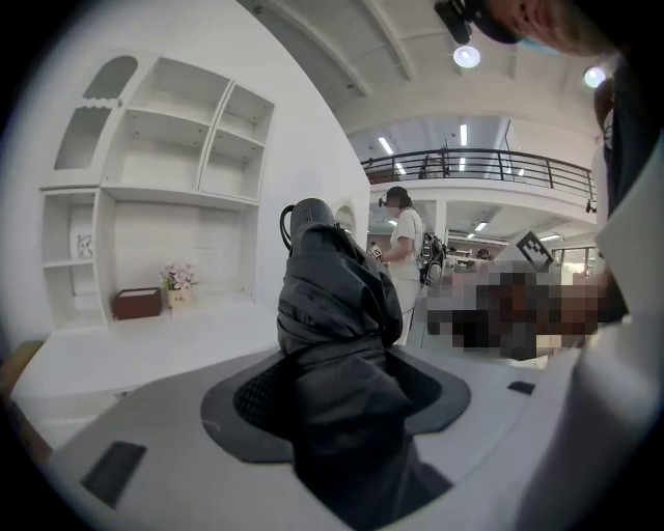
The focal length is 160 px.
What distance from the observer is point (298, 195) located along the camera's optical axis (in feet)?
3.811

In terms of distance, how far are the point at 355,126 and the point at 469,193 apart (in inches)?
152.03

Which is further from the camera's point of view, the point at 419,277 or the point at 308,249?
the point at 419,277

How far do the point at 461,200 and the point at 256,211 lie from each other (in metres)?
3.879

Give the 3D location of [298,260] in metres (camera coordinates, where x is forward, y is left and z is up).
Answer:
(0.101, 0.024, 0.004)

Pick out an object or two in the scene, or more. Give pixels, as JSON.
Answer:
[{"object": "brown box", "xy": [136, 303]}]

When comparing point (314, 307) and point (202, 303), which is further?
point (202, 303)

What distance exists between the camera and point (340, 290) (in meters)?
0.091

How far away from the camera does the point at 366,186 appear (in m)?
2.088

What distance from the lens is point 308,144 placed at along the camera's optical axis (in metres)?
1.153

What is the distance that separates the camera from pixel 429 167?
10.860 ft

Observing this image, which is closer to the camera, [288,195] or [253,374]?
[253,374]

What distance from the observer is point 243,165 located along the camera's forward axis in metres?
0.787

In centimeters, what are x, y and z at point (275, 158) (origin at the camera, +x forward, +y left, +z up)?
(93.9, 41.8, 76.9)

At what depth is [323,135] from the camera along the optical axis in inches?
49.88

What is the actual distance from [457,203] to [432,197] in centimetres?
59.9

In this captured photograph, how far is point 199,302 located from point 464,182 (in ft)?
14.734

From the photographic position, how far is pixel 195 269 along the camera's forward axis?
2.222 feet
